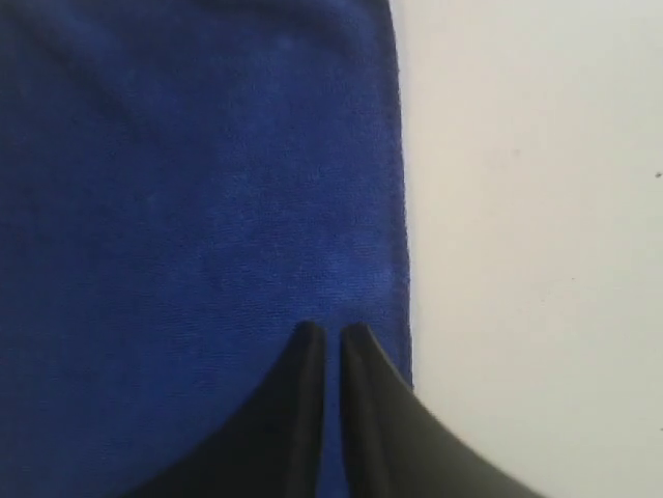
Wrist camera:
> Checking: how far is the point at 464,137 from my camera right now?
Roughly 7.3 inches.
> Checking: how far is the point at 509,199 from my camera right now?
Roughly 7.2 inches.
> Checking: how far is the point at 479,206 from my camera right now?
Roughly 7.2 inches.
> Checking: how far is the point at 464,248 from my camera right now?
Roughly 7.3 inches.
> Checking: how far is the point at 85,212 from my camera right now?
Roughly 8.0 inches.
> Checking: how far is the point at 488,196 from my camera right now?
Roughly 7.2 inches.
